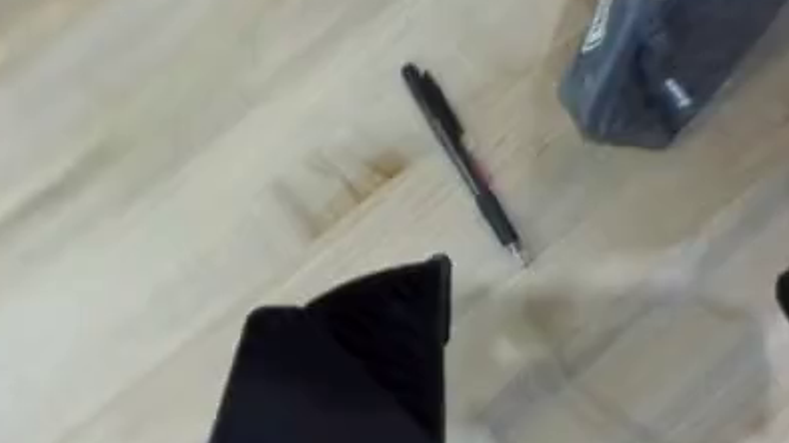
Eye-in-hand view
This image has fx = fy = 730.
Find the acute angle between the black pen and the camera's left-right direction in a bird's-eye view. roughly 62 degrees
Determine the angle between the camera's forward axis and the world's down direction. roughly 13 degrees
